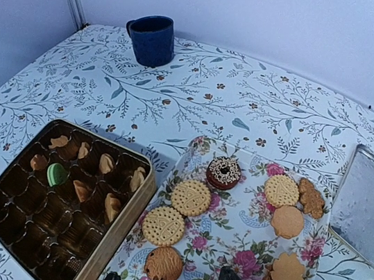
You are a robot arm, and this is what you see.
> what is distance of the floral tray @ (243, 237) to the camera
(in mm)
Roughly 254 mm.
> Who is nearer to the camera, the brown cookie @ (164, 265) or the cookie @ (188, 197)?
The brown cookie.
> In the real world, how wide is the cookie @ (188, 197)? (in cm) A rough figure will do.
Roughly 5 cm.
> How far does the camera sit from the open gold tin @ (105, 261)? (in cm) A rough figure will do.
Roughly 23 cm.
